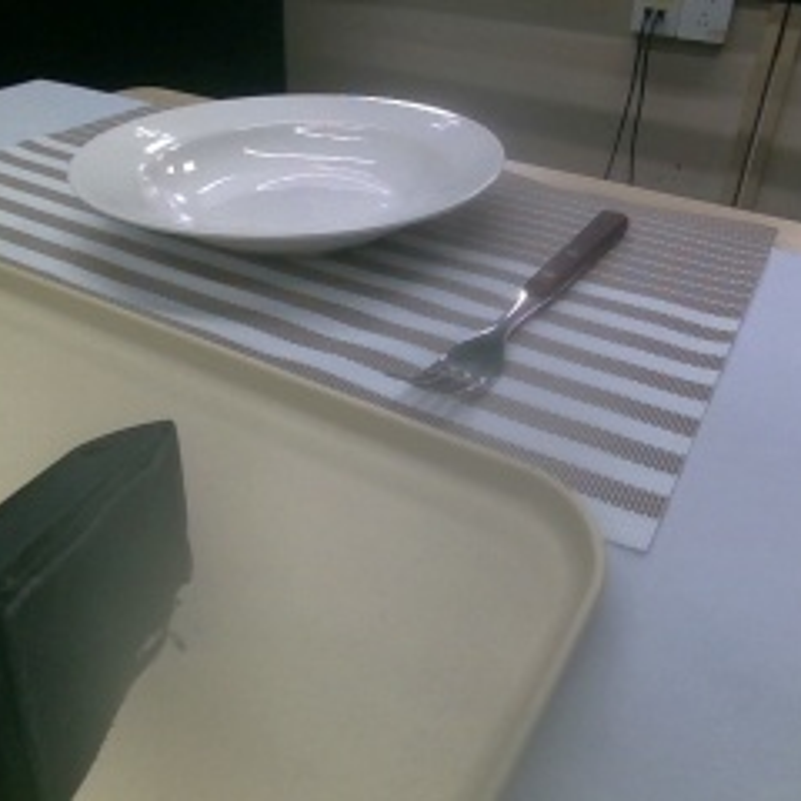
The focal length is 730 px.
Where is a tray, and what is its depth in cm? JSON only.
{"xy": [402, 559], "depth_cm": 19.3}
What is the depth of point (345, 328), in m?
0.294
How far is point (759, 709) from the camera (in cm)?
16.5
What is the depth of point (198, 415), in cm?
23.9
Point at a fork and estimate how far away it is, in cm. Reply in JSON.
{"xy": [465, 375], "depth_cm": 27.0}
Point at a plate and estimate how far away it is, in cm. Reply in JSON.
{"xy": [292, 175], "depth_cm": 40.8}
